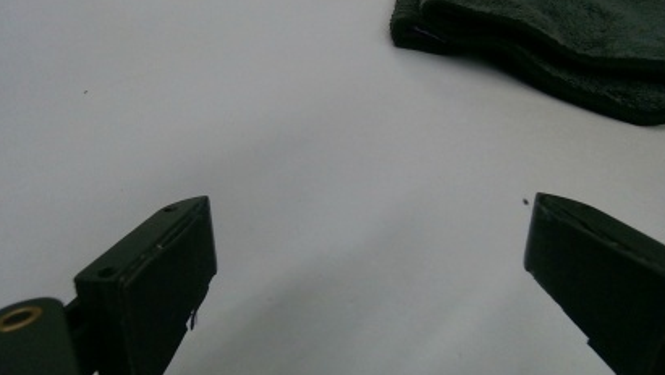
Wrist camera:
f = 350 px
How far is point (117,84) from me, looking through this camera in centimetres? Just the number.
=> 19.6
Which is further off, point (610,105) or point (586,256)?
=> point (610,105)
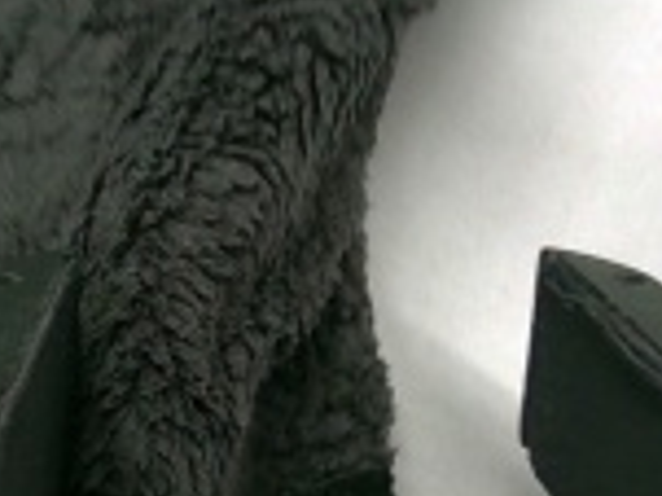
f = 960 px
How far is point (642,322) from me, looking through this camera in centimetres? Just the number.
=> 8.3
Which is further off, point (138,142) or point (523,182)?
=> point (523,182)
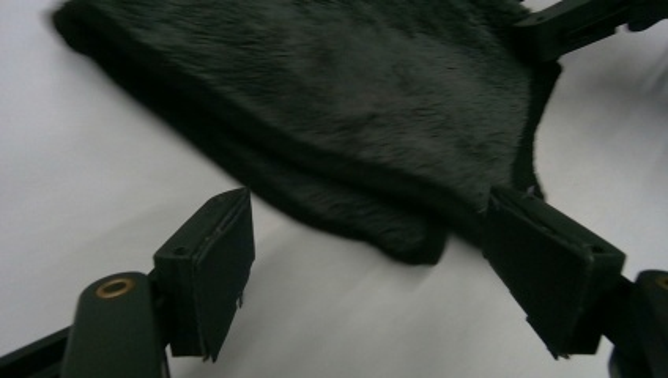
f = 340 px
How far is point (367,77) from me, looking through this camera in centimetres? Just the number.
=> 15.7
Which is further off, point (509,213) or point (383,276)?
=> point (383,276)
